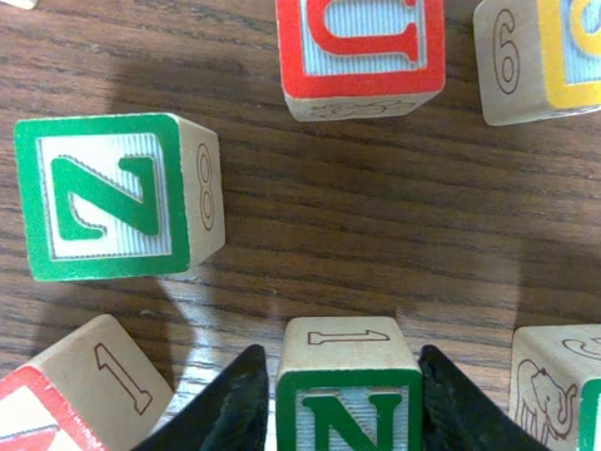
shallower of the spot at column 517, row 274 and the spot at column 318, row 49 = spot at column 318, row 49
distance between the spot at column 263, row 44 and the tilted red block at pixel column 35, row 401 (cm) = 9.1
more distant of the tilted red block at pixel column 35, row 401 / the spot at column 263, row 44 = spot at column 263, row 44
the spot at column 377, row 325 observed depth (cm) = 9.9
